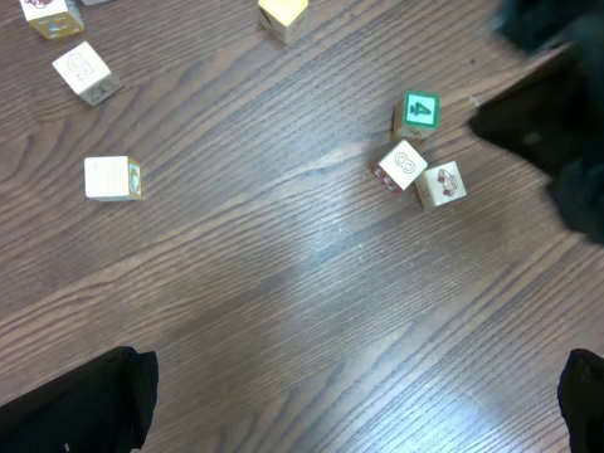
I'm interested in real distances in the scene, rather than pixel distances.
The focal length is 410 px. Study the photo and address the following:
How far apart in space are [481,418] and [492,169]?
224 millimetres

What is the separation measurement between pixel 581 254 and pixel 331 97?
0.899ft

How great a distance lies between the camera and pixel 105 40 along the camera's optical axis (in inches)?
13.94

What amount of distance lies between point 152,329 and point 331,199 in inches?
7.10

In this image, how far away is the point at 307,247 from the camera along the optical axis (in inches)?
13.76

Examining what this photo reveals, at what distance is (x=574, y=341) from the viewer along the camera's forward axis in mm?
352

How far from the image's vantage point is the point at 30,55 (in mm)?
351

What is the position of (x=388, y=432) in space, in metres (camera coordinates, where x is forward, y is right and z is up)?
(0.343, 0.074, -0.177)

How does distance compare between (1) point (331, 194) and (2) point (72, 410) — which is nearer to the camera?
(2) point (72, 410)

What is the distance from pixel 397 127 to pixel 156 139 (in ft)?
0.661

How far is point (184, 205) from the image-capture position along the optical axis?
34.8 centimetres

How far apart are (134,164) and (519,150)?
0.278 metres

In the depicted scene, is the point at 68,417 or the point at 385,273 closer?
the point at 68,417

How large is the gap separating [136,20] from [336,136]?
0.193 metres

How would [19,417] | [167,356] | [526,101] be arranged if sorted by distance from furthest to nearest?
[167,356] → [526,101] → [19,417]

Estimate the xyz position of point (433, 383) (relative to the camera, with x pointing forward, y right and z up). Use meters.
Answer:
(0.347, 0.115, -0.137)

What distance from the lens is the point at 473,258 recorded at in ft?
1.160

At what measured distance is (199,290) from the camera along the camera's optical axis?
34.5cm

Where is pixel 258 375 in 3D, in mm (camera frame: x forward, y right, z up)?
(343, -35, -123)

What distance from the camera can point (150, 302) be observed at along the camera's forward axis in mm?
343

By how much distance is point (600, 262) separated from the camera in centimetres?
35.7

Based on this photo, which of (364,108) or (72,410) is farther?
(364,108)

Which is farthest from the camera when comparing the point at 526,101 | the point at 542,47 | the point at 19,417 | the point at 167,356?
the point at 167,356
